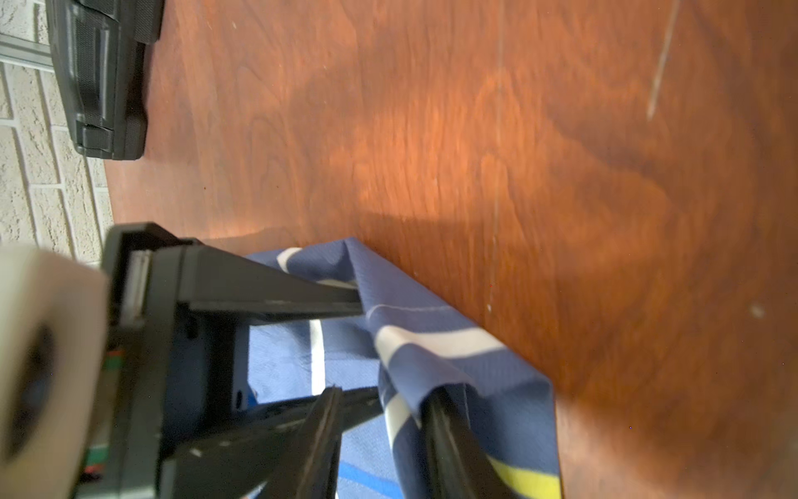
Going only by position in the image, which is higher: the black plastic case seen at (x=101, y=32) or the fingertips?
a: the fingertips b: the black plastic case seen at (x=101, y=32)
b
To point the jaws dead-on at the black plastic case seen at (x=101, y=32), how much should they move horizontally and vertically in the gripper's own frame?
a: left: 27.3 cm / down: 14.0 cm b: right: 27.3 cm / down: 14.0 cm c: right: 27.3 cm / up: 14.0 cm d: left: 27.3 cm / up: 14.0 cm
d
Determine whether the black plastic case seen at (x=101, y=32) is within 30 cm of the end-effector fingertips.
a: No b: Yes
a
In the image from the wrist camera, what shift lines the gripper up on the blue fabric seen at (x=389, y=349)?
left: 0.1 cm / up: 1.8 cm
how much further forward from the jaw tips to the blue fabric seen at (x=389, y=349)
0.7 cm
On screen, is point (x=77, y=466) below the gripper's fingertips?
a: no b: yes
b
